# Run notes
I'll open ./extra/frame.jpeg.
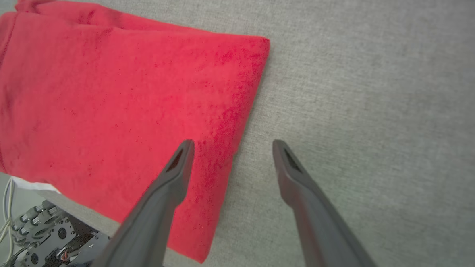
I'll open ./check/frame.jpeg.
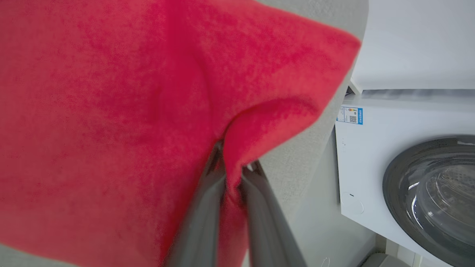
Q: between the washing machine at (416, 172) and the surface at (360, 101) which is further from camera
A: The surface at (360, 101).
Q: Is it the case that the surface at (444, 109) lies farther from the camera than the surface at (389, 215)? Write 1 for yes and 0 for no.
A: 0
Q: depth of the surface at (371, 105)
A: Approximately 76 cm.
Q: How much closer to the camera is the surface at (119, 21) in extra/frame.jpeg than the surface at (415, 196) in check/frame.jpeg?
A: 55 cm.
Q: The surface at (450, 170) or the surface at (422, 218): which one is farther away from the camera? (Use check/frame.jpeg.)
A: The surface at (422, 218).
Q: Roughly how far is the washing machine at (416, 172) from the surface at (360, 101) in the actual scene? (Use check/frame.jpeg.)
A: Approximately 32 cm.
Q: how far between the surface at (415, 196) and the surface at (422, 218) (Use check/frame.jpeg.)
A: Approximately 10 cm.
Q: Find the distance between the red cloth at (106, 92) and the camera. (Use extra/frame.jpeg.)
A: Approximately 14 cm.
